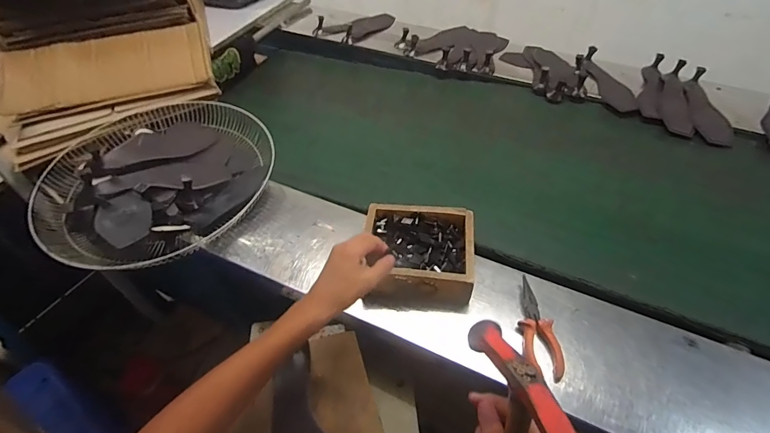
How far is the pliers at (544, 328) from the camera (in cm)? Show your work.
Opposite edges: (523, 275), (557, 382)
Actual span parallel to the image plane ~ 17.2 cm
Apparent span = sqrt((557 - 523)**2 + (382 - 275)**2) = 112 px
Focal length ~ 400 px
Depth = focal length * actual span / apparent span = 400 * 17.2 / 112 = 61.4 cm
